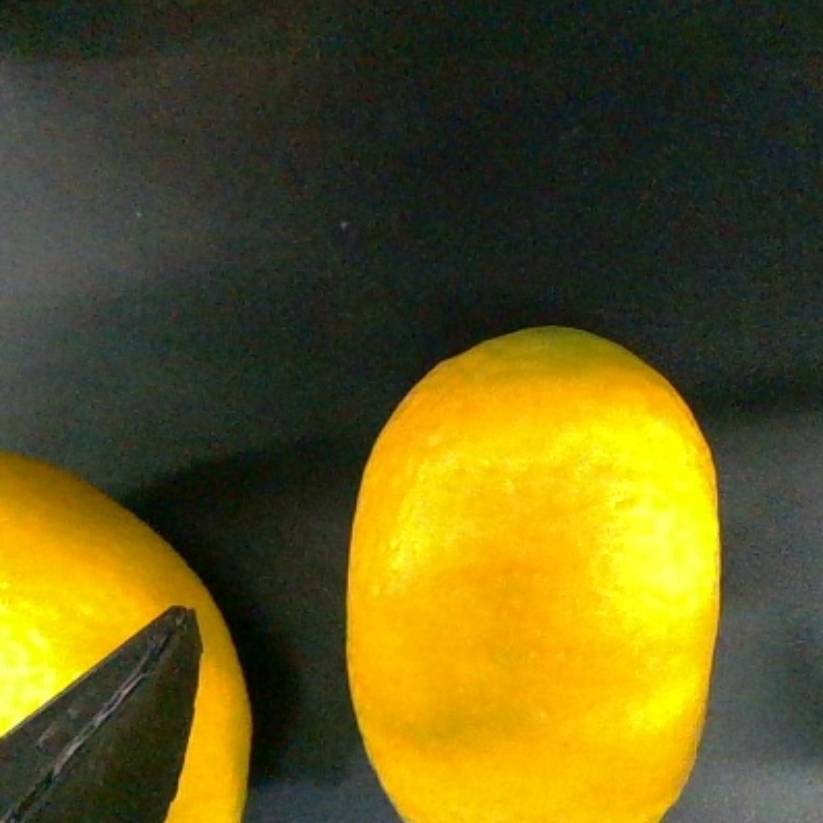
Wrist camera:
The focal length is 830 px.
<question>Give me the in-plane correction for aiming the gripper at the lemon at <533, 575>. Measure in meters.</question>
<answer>right 0.001 and up 0.007</answer>
